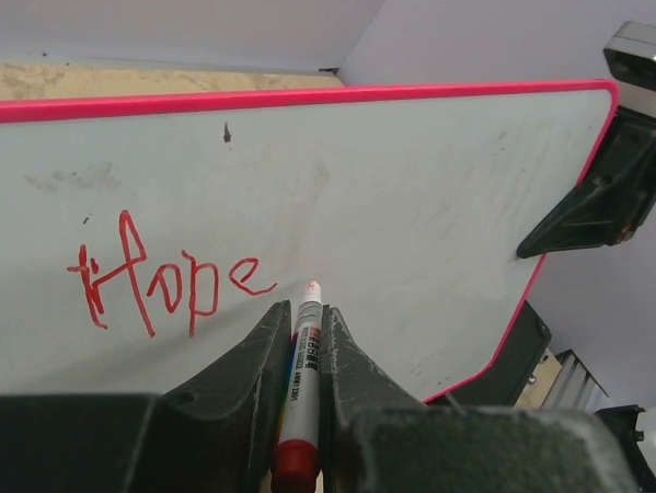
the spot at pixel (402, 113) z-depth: 20.7 cm
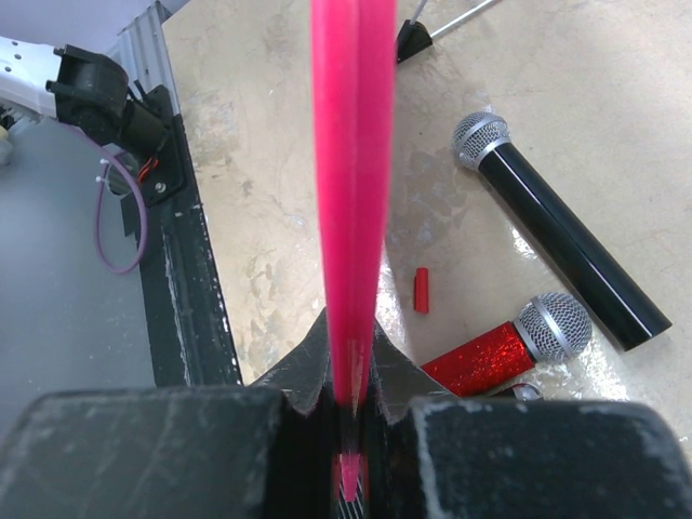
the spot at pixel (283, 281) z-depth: 45.4 cm
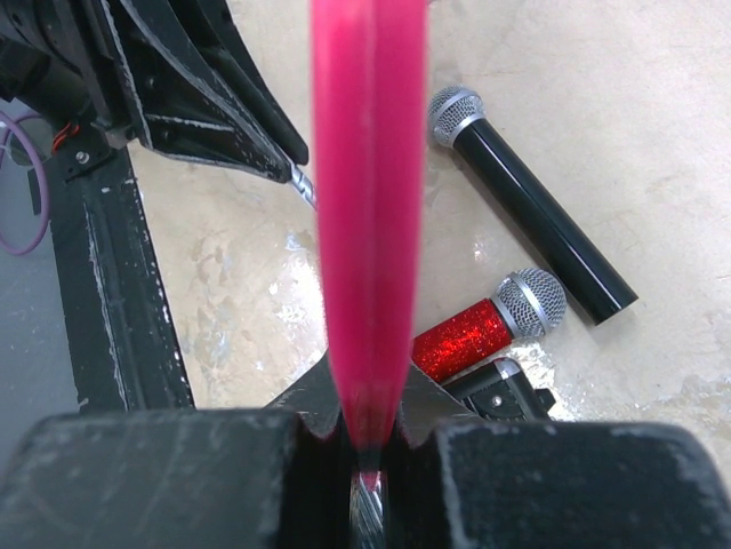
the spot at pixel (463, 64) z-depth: 43.0 cm
